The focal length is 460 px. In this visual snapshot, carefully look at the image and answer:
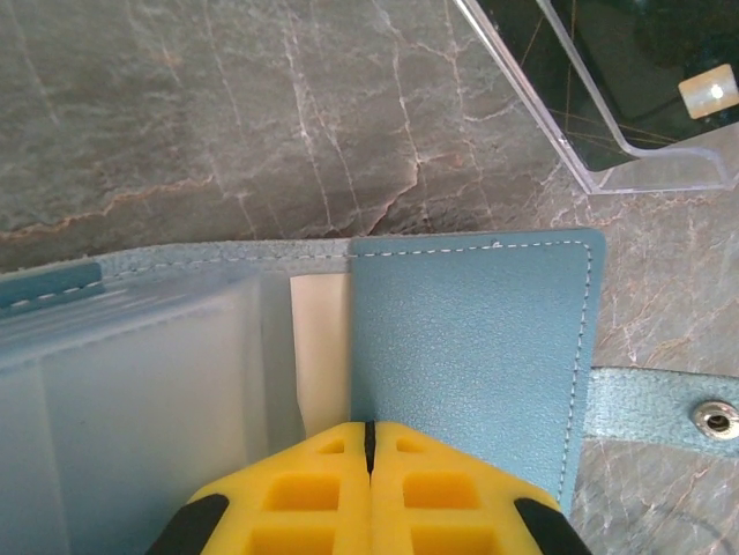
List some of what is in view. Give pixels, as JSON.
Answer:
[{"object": "clear plastic sleeves", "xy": [139, 380]}]

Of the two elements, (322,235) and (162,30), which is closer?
(162,30)

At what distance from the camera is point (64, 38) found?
61 millimetres

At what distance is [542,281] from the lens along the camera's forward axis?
94 millimetres

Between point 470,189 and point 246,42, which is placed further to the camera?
point 470,189

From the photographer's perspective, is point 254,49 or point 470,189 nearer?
point 254,49

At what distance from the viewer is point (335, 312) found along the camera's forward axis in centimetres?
8.5

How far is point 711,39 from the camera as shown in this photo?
0.084 meters

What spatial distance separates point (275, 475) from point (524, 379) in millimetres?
57

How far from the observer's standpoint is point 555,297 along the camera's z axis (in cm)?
9.6

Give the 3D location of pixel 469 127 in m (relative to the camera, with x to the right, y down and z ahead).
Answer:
(0.023, -0.033, 0.099)

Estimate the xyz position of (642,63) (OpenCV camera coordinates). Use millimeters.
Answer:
(56, -43, 90)

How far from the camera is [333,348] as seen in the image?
3.40 inches

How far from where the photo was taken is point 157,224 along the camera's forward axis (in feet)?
0.240

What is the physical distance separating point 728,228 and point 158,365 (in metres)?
0.201

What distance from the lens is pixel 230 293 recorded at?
0.071 meters

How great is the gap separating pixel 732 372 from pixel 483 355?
188mm

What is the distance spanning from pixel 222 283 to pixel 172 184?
1.8 cm
